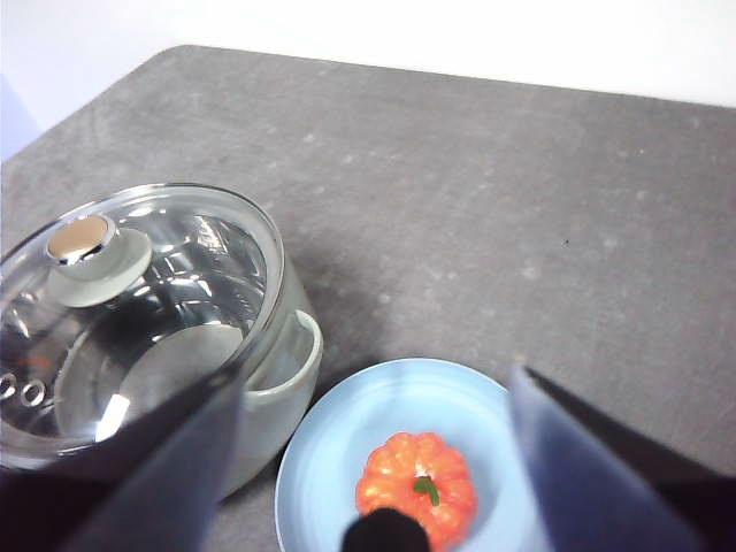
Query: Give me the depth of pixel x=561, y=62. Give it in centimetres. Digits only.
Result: 69.0
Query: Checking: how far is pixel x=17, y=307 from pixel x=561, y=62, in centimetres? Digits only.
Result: 67.0
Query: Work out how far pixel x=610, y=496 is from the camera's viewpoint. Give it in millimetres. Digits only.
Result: 85
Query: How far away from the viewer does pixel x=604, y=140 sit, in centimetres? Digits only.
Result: 62.0
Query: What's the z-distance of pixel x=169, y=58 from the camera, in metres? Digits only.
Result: 0.930
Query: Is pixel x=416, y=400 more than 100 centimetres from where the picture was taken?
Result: no
